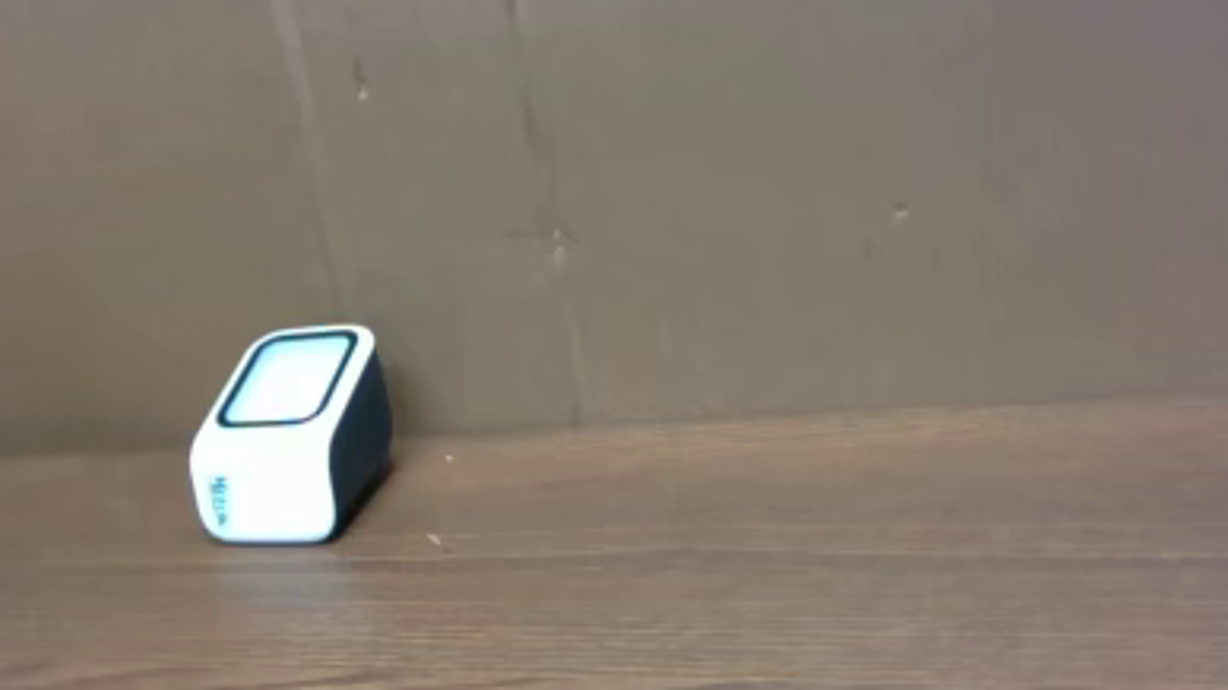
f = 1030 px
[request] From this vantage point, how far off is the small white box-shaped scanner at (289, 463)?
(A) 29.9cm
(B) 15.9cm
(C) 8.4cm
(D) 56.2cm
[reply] D
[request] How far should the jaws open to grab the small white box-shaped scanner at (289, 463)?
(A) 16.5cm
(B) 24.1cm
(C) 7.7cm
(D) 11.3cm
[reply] D
